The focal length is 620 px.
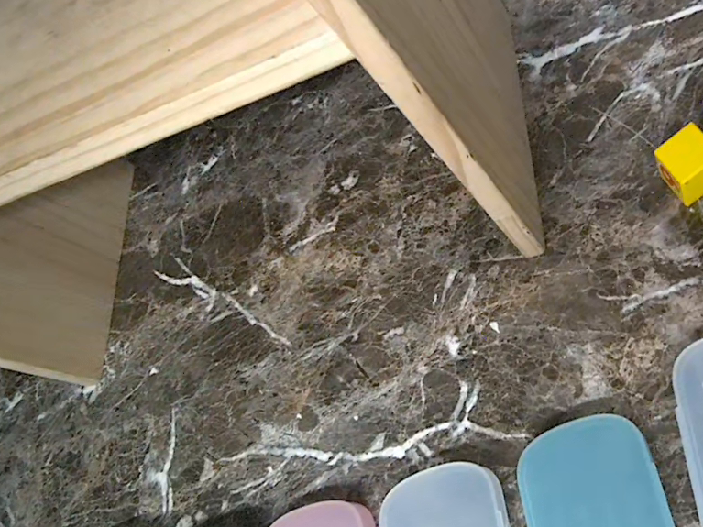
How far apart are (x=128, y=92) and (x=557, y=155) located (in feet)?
0.852

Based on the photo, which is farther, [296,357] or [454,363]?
[296,357]

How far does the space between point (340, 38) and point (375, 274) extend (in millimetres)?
245

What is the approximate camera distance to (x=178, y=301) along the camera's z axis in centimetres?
56.5

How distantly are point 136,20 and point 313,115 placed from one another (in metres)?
0.256

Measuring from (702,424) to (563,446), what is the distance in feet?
0.252

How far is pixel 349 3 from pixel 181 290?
1.263 ft

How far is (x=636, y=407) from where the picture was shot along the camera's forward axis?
1.068 feet

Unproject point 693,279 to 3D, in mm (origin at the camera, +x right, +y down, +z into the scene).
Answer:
(202, 10, 328)

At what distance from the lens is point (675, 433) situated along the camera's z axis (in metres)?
0.309

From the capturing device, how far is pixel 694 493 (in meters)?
0.294

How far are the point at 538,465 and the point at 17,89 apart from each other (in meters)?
0.315

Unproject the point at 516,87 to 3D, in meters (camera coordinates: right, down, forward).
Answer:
(0.121, -0.119, 0.429)

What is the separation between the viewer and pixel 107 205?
0.629 m

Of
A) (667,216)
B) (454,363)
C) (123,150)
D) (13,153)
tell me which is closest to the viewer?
(123,150)

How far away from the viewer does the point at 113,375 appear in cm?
57.5

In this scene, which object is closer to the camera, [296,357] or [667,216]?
[667,216]

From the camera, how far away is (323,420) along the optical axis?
0.444m

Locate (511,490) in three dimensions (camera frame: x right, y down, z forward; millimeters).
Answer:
(95, 125, 352)

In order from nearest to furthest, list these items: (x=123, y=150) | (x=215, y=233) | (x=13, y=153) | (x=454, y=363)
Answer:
(x=123, y=150) < (x=13, y=153) < (x=454, y=363) < (x=215, y=233)

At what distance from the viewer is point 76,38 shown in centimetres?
33.3

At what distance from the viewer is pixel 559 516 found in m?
0.320
